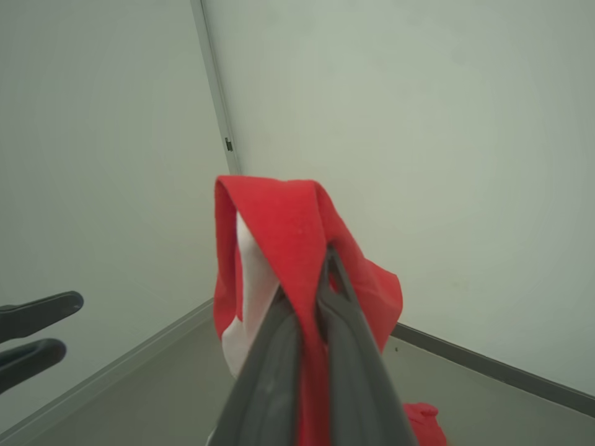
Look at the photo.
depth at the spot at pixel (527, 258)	18.9 inches
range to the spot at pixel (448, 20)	17.8 inches
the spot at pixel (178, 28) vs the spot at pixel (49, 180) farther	the spot at pixel (178, 28)
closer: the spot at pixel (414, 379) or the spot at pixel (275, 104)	the spot at pixel (414, 379)
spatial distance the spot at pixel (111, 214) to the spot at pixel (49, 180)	4.9 inches
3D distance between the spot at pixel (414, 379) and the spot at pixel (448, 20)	27.3 inches
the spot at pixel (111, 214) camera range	27.7 inches
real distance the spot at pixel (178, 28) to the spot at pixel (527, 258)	34.6 inches
